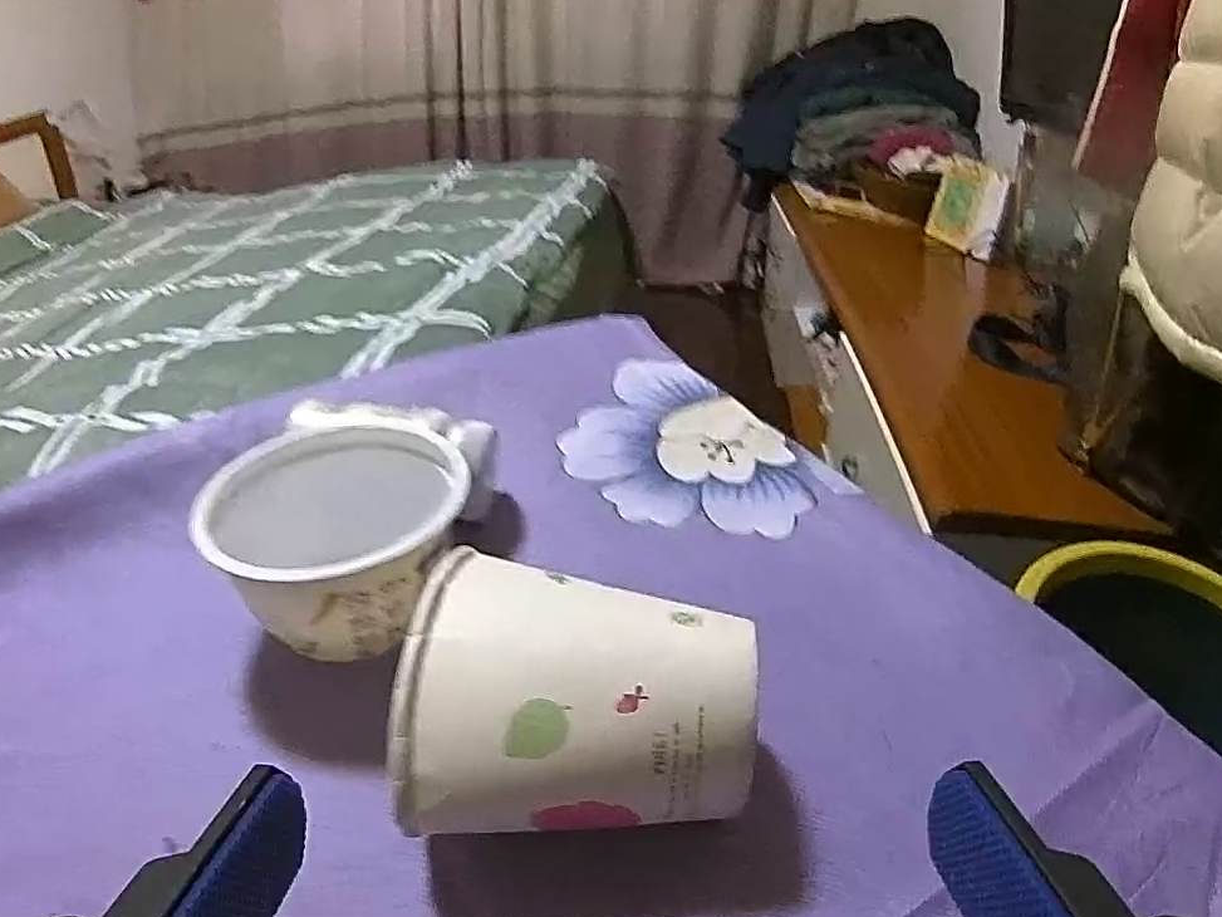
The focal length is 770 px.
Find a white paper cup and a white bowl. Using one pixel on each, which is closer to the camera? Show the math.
White paper cup: at (578, 712), depth ≈ 18.0 cm
White bowl: at (333, 543), depth ≈ 27.4 cm
Compare the depths: 18.0 < 27.4
Closer to the camera: white paper cup
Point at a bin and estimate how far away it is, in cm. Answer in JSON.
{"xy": [1193, 668], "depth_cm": 39.1}
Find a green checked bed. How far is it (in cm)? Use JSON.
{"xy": [151, 342], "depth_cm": 101.3}
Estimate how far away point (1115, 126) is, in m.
0.535
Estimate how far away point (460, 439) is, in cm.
30.0
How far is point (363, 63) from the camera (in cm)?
248.1
